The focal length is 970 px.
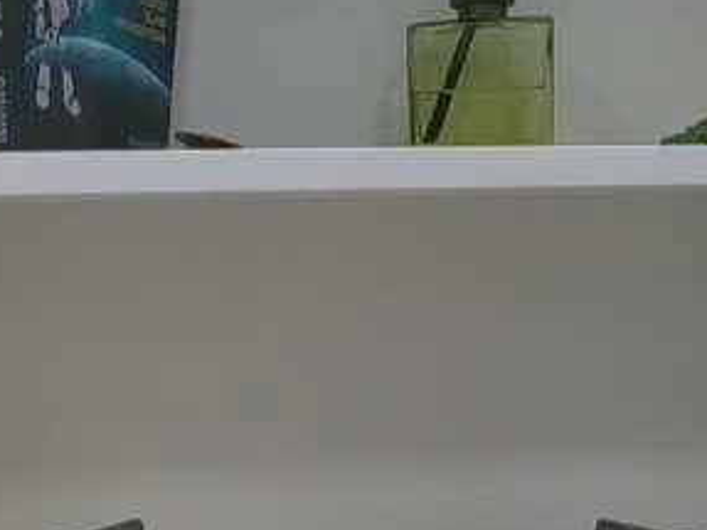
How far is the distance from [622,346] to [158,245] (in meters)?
0.332

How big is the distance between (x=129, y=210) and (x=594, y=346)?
33.8 cm

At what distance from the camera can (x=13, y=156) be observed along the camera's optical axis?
1.324ft

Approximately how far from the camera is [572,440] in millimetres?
694

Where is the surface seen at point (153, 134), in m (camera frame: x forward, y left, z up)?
(0.607, 0.125, 0.081)

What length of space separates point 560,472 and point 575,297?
0.126m

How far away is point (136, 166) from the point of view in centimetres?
41.0

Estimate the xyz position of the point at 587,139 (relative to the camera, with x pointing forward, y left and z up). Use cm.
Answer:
(68.8, -16.2, 8.7)

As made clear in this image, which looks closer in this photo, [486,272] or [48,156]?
[48,156]

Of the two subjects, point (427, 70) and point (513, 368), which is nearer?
point (427, 70)

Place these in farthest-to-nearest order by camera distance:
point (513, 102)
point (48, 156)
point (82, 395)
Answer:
point (82, 395)
point (513, 102)
point (48, 156)

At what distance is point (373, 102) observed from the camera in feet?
2.177

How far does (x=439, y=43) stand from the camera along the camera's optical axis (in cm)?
61.1

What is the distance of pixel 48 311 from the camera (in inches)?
25.34

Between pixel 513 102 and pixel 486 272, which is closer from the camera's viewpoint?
pixel 513 102

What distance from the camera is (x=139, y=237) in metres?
0.648

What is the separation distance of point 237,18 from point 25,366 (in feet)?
0.890

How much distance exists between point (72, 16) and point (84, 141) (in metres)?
0.065

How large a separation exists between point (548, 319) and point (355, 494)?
18.3cm

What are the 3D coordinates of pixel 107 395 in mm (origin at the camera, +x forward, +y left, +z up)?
(652, 168, -89)

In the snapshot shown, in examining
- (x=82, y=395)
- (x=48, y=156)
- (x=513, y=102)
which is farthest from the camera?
(x=82, y=395)

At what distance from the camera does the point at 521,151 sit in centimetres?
43.4

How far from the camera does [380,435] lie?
2.219ft
